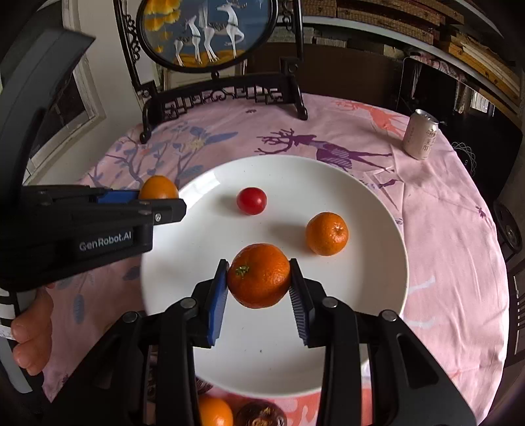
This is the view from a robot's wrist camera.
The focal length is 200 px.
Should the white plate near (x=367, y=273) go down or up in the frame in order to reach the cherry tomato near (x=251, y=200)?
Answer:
Up.
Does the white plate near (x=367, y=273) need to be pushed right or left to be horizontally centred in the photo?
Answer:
Left.
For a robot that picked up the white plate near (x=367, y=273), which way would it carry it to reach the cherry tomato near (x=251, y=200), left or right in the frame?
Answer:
Left.
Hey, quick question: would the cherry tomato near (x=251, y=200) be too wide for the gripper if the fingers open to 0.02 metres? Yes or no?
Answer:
Yes.
